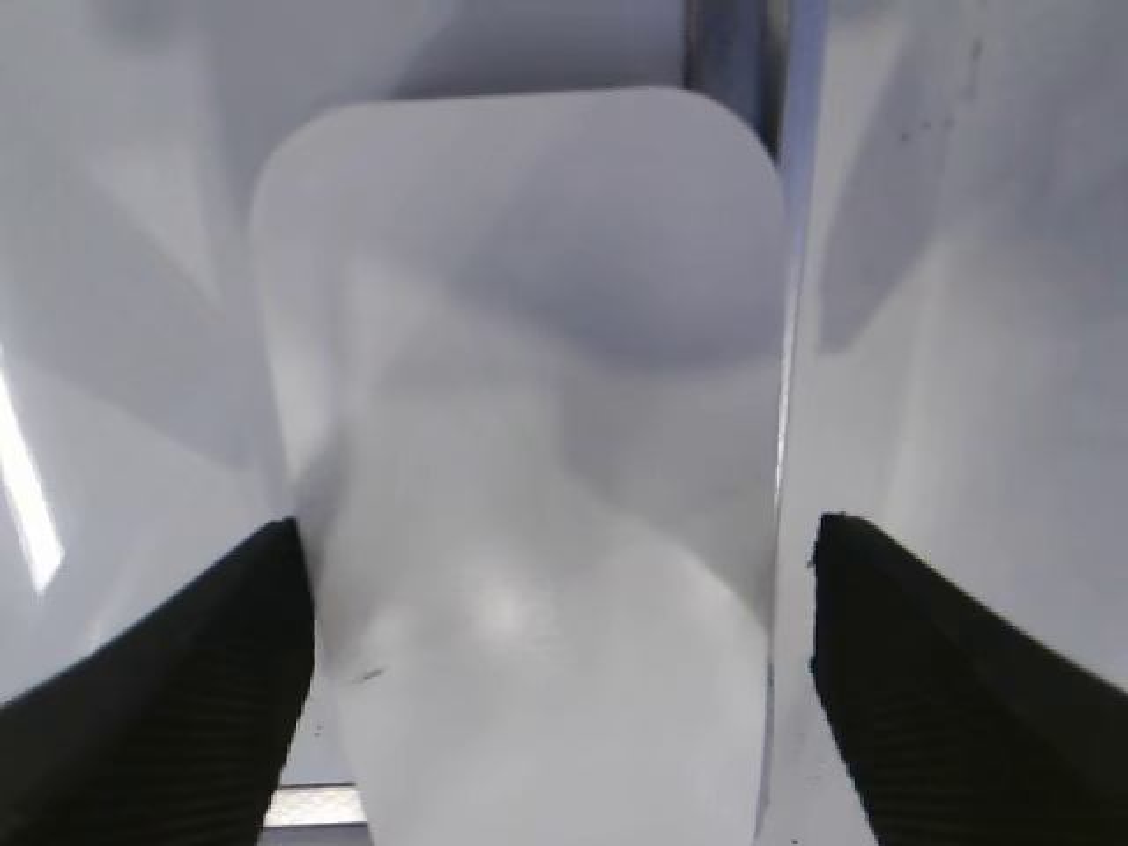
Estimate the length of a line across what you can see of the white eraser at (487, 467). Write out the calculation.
Actual size ≈ 6.3 cm
Endpoints: (291, 467), (774, 467)
Size in pixels = 774 - 291 = 483 px
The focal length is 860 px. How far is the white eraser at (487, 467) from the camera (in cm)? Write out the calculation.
Distance from the camera = focal length · actual size / size in pixels = 860 · 6.3 / 483 = 11.2 cm
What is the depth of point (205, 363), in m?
0.141
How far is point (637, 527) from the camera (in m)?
0.116
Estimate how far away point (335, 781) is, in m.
0.176
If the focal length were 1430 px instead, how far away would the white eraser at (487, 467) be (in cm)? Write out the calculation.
Distance from the camera = focal length · actual size / size in pixels = 1430 · 6.3 / 483 = 18.7 cm
